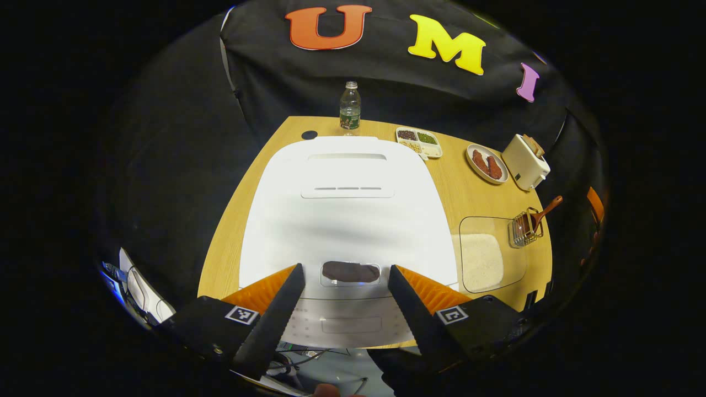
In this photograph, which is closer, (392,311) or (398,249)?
(392,311)

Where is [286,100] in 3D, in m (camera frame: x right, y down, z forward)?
(-0.275, -0.484, 0.594)

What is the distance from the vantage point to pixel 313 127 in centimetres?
56.0

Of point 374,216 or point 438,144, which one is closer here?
point 374,216

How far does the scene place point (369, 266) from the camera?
0.514 ft

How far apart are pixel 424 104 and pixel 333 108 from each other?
0.387 meters

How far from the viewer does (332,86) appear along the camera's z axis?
0.550m

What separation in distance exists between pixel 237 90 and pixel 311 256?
0.839m

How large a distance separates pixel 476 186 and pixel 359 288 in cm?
48.7

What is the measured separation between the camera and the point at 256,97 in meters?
0.560

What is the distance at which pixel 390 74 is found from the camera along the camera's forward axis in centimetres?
48.7

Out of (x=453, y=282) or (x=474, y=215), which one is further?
(x=474, y=215)

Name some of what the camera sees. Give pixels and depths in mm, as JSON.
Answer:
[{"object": "cooker", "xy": [347, 215], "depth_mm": 188}]

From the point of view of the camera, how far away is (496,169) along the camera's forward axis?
0.459 m

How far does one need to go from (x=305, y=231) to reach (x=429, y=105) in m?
0.745

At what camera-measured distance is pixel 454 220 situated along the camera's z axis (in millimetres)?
360

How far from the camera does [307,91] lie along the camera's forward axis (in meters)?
0.565

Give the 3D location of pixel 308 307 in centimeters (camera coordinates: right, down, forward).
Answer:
(-4.0, 11.1, 13.0)
